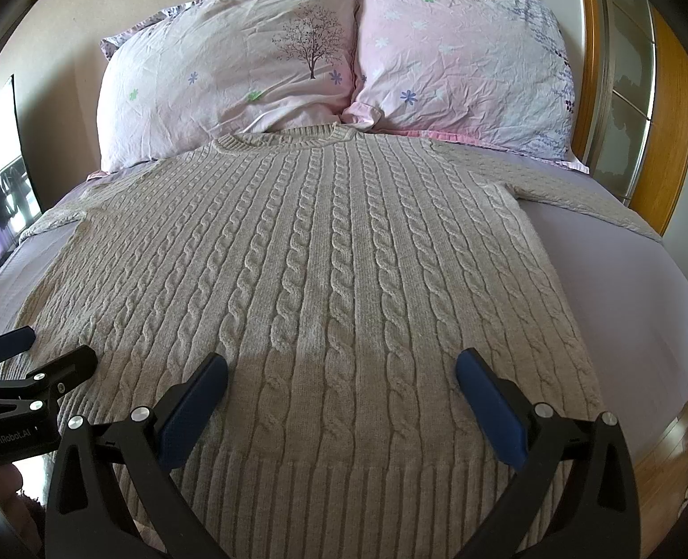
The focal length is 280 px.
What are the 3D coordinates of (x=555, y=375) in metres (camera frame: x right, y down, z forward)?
(0.107, 0.048, 0.102)

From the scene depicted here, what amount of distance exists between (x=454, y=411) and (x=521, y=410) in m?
0.038

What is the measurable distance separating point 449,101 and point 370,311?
378 millimetres

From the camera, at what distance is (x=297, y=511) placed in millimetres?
71

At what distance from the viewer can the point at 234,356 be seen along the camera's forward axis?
0.384 ft

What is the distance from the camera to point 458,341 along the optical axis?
12.3 centimetres

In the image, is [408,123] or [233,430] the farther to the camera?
[408,123]

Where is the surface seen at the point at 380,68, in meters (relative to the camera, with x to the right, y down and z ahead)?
(0.057, -0.318, 0.324)

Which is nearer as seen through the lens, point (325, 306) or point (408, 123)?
point (325, 306)

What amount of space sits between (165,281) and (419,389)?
0.532 feet

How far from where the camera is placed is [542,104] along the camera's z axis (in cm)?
29.6

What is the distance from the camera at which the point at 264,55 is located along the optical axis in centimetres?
30.1

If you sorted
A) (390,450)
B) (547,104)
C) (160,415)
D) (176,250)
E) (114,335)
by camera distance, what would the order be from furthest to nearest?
(547,104)
(176,250)
(114,335)
(390,450)
(160,415)

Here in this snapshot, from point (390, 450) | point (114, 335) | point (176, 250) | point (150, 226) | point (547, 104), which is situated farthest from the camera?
point (547, 104)

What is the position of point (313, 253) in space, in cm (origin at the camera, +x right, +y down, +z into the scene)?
(-1.9, -1.6, 17.0)

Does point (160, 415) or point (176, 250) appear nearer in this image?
point (160, 415)

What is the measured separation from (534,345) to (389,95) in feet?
1.280

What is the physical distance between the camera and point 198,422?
0.077m

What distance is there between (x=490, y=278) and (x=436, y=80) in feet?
1.112

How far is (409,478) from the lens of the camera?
0.080 meters

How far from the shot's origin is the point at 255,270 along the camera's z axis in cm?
15.9

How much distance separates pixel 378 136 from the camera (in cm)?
35.3

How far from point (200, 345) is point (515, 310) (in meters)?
0.169
